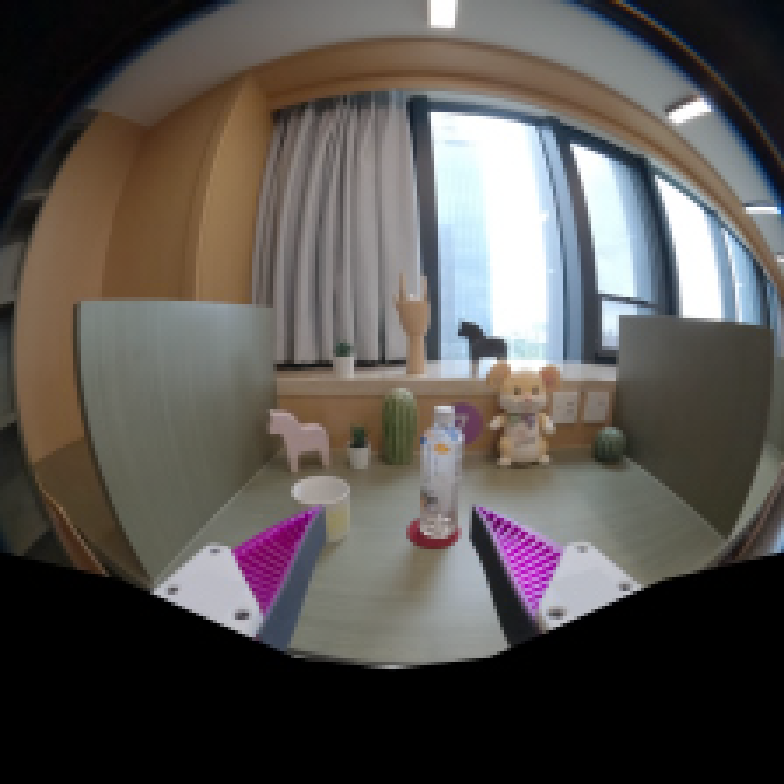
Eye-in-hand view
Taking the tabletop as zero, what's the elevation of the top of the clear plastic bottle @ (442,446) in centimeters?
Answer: Its top is 20.9cm up.
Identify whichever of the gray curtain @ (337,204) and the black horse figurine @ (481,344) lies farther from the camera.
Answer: The gray curtain is the farther one.
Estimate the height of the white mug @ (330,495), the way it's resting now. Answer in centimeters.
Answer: Its top is 8.9cm up.
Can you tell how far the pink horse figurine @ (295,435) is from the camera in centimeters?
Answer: I'd say 68.4cm.
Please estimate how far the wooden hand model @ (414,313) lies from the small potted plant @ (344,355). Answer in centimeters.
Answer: Approximately 22.6cm.
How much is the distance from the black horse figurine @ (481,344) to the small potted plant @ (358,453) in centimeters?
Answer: approx 43.4cm
